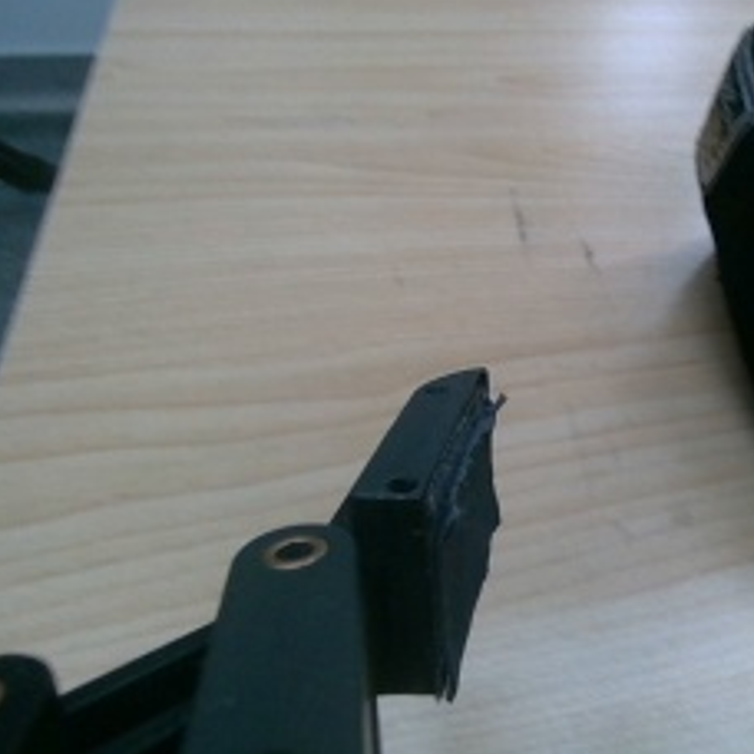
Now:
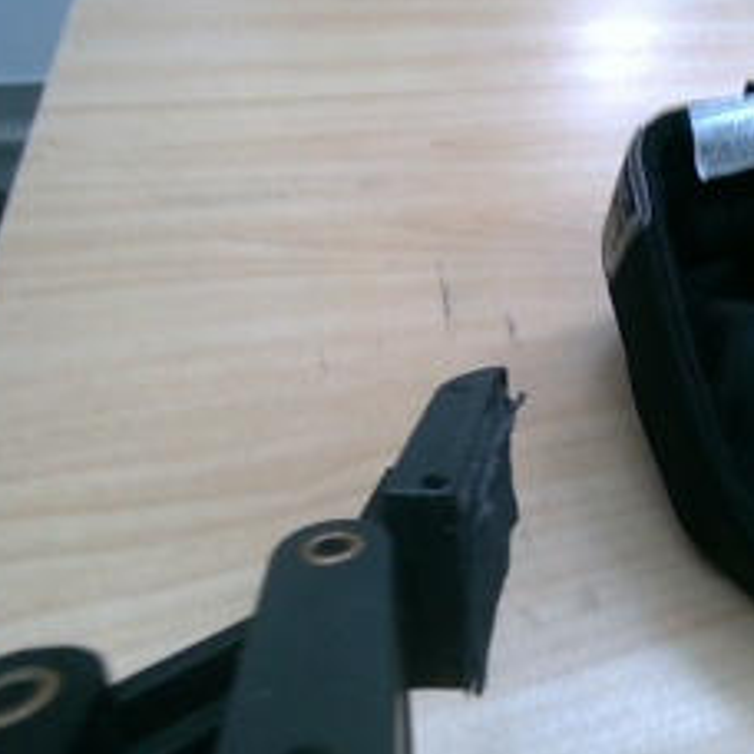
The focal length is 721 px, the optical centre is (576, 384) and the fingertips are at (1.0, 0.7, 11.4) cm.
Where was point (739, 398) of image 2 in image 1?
out of view
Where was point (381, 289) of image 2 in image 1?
[455, 211]
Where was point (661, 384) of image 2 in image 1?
out of view
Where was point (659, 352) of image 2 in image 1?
out of view
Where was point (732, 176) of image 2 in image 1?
out of view
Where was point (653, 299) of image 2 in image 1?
out of view
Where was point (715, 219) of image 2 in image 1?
out of view
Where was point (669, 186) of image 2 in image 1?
out of view
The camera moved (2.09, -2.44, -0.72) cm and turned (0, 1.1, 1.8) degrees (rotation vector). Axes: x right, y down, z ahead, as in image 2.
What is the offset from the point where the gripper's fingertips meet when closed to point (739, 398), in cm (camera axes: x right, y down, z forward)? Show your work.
In image 1: out of view, so can't triangulate
Depth ≈ 20.7 cm
Right of the camera = (x - centre x) · depth / focal length = (739 - 576) · 20.7 / 721 = 4.7 cm
Down from the camera = (y - centre y) · depth / focal length = (398 - 384) · 20.7 / 721 = 0.4 cm
From the fingertips = (right, down, depth) - fingertips = (4.7, 0.4, 20.7) - (1.0, 0.7, 11.4) = (3.7, -0.3, 9.3) cm
Between the fingers? no
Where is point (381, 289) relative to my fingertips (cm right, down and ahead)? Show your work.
In image 1: (455, 211)
Lens distortion: small
Without the rotation = (455, 211) rotated by (0, -1.1, -1.8) degrees = (435, 215)
Parallax in y = 215 - 289 = -74 px
Pixels from centre = 215 - 384 = -169 px
Depth = (focal length · move down - pixels from centre · move ahead) / parallax = (721 · (-2.44) - (-169) · (-0.72)) / (-74) = (-1759.24 - 121.68) / (-74) = -1880.92 / (-74) = 25.4 cm
Right of the camera = (x - centre x) · depth / focal length = (381 - 576) · 25.4 / 721 = -6.9 cm
Down from the camera = (y - centre y) · depth / focal length = (289 - 384) · 25.4 / 721 = -3.3 cm
From the fingertips = (right, down, depth) - fingertips = (-6.9, -3.3, 25.4) - (1.0, 0.7, 11.4) = (-7.9, -4.0, 14.0) cm
Between the fingers? no
